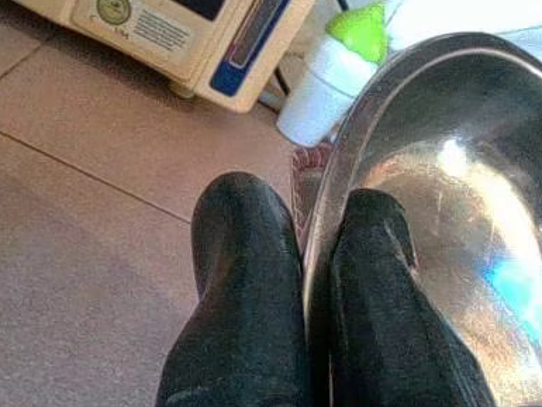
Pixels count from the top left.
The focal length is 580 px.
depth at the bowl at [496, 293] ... 7.4 inches.
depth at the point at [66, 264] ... 8.5 inches.
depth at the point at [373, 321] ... 2.6 inches.
